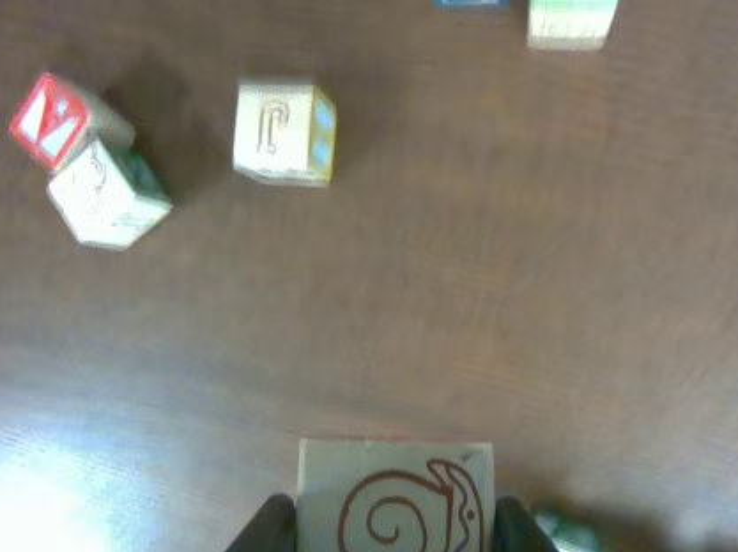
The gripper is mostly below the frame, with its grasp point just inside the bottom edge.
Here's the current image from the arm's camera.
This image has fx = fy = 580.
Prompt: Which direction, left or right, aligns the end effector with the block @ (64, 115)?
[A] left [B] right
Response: [A]

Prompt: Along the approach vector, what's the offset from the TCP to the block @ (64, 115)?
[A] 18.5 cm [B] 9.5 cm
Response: [A]

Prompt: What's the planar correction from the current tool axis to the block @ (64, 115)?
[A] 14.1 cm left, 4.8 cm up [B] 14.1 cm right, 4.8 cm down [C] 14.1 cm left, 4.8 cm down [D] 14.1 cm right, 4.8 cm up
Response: [A]

